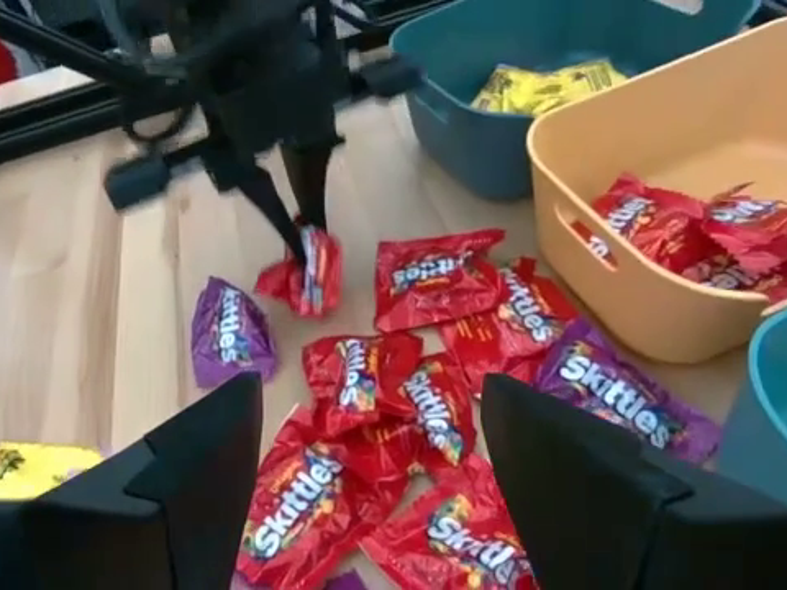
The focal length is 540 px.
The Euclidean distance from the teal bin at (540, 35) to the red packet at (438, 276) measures 25 cm.
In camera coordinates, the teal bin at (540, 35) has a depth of 43 cm.
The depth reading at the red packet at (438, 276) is 32 cm.
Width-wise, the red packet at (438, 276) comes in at 7 cm.
